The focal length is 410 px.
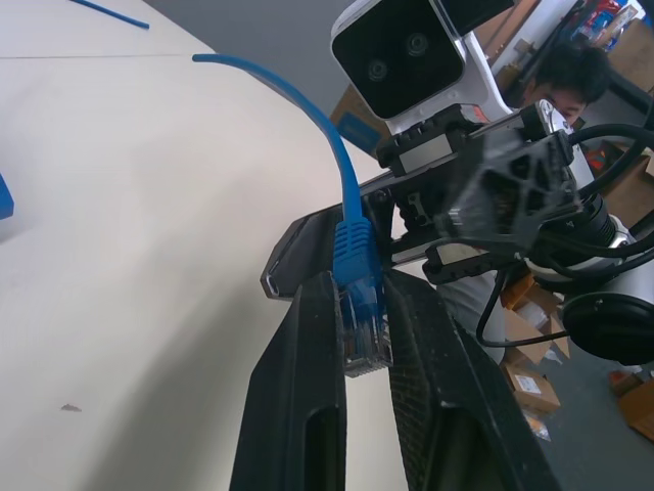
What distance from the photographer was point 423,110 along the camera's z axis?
0.543 ft

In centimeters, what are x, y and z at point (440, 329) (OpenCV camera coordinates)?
(2.0, 1.4, 6.9)

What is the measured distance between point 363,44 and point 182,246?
15.7 cm

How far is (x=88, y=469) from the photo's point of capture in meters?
0.14

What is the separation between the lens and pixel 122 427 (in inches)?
6.24

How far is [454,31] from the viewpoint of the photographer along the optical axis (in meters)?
0.15

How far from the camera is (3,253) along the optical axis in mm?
181

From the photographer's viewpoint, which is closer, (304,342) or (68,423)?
(304,342)

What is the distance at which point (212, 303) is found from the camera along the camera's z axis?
0.23 meters

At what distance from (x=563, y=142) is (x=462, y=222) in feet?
0.14

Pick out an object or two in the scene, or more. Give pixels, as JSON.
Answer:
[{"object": "ribbed blue cable", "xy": [352, 246]}]

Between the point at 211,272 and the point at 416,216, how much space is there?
13.5 centimetres

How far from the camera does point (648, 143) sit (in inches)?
5.14

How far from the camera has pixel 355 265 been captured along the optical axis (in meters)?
0.10

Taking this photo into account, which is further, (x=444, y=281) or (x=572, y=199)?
(x=444, y=281)

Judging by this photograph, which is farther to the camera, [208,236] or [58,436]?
[208,236]

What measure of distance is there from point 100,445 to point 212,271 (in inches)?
4.42

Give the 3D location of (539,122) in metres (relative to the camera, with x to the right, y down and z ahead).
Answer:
(0.062, -0.037, 0.118)
